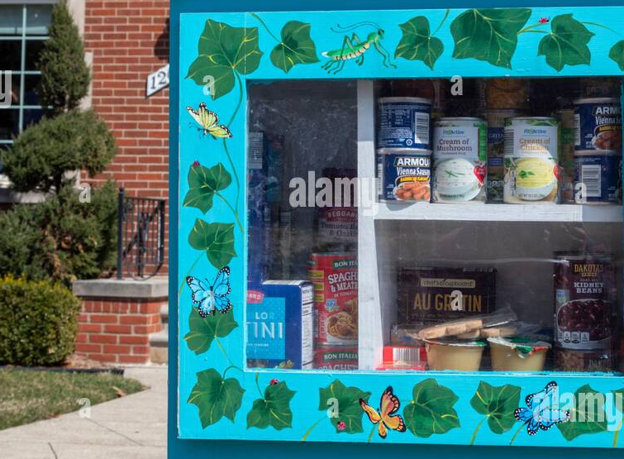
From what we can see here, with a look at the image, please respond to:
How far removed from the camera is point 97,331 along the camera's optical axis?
328 inches

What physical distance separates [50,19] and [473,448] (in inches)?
336

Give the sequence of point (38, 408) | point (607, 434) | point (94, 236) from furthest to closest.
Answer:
point (94, 236), point (38, 408), point (607, 434)

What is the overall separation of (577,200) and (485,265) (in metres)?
0.28

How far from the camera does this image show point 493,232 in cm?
228

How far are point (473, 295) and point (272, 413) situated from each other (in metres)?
0.55

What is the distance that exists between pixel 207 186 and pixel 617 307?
2.94 ft

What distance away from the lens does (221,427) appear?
2095mm

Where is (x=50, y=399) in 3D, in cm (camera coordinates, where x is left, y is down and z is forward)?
(165, 107, 651)

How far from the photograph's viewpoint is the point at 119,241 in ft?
27.4

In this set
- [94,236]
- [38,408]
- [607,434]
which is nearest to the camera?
[607,434]

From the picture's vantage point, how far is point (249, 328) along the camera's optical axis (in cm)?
217

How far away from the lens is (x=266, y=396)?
2084mm

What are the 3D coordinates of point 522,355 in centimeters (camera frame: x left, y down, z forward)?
(-45, 27, 219)

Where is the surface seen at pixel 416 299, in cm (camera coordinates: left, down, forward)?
(-24, 16, 233)

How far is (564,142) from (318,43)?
578mm

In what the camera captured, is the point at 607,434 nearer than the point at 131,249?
Yes

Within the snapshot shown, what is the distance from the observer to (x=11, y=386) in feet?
22.6

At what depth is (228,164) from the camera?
2.10 m

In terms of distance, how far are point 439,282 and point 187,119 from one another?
0.69 metres

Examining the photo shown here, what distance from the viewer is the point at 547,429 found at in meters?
2.01

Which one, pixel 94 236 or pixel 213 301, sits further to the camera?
pixel 94 236
